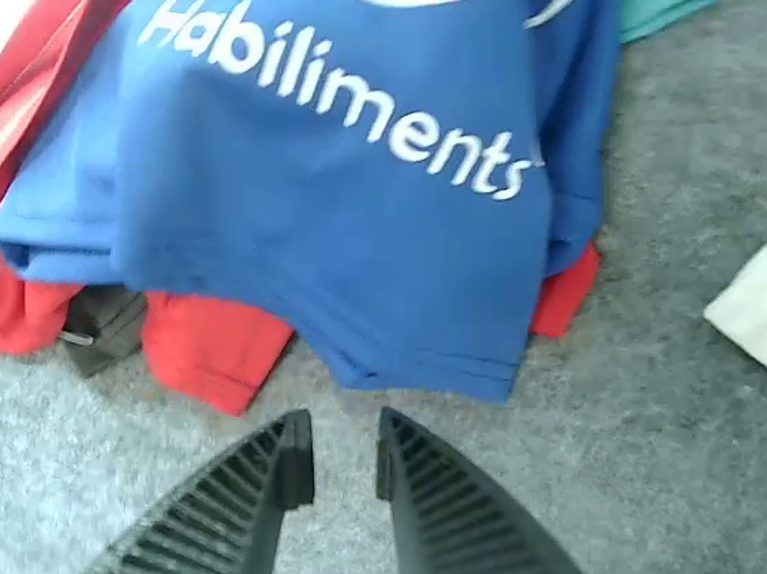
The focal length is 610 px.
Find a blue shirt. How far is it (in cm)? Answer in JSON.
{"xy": [324, 201], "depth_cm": 19.6}
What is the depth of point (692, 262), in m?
0.25
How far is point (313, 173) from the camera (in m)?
0.19
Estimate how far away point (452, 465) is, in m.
0.11
